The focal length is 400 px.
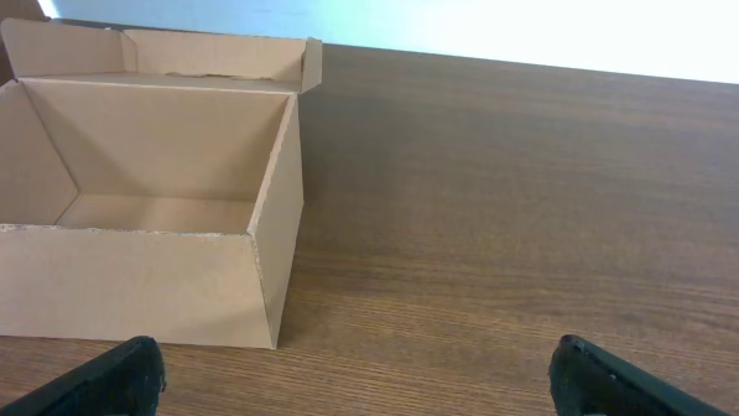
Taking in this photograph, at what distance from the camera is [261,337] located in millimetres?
230

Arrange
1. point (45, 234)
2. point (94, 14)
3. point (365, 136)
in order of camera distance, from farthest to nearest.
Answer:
1. point (94, 14)
2. point (365, 136)
3. point (45, 234)

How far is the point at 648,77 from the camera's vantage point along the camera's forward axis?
1.860ft

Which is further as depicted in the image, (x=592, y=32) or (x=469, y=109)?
(x=592, y=32)

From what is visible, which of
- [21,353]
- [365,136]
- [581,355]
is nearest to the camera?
[581,355]

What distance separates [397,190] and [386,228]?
4.9 centimetres

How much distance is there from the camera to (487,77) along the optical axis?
0.54 metres

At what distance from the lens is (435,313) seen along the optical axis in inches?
10.49

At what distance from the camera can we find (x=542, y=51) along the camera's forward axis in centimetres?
56.6

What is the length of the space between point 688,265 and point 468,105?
0.876 feet

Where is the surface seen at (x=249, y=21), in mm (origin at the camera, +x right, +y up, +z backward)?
(-177, 274, -589)

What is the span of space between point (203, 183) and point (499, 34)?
17.67 inches

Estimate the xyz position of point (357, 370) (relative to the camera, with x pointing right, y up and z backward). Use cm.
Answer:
(-0.7, -9.6, -23.5)

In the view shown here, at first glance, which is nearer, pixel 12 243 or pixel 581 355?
pixel 581 355

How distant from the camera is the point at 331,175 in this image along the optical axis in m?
0.36

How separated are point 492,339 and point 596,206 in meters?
0.18

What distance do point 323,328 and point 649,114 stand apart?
475 millimetres

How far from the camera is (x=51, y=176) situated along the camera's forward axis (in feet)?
0.97

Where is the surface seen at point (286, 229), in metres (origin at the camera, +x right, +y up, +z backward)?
(-0.054, -0.014, -0.262)

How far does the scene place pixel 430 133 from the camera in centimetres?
42.8

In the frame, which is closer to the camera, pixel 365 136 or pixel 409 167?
pixel 409 167

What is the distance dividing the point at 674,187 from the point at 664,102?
192 millimetres

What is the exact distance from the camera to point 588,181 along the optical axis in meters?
0.38
